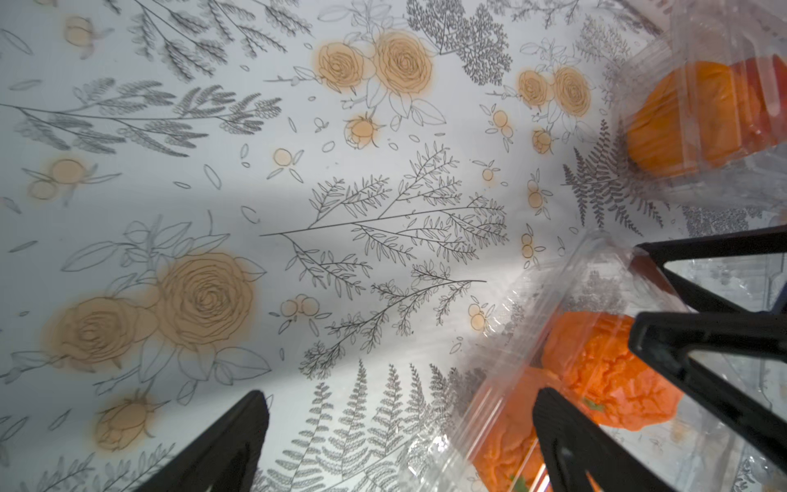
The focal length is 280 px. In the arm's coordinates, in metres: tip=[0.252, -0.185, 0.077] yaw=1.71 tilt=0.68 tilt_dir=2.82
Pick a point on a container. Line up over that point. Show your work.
Container: at (701, 89)
Spot straight below the gripper: (359, 356)
Gap right in the image ≈ 0.223 m
Gap up in the image ≈ 0.161 m
Image right, in the arm's axes = (cos(yaw), sin(yaw)) = (cos(1.71), sin(1.71)) = (-0.139, 0.990)
Image up, in the arm's axes = (-sin(yaw), cos(yaw)) = (-0.990, -0.139)
Move = gap right × image right + gap up × image up = 0.223 × (-0.139, 0.990) + 0.161 × (-0.990, -0.139) = (-0.190, 0.198) m
New position = tip + move = (0.252, -0.185) + (-0.190, 0.198) = (0.062, 0.013) m
Length of the move = √((-0.190)² + 0.198²) = 0.274 m
Already lined up (within 0.02 m)? 0.274 ≥ 0.02, so no
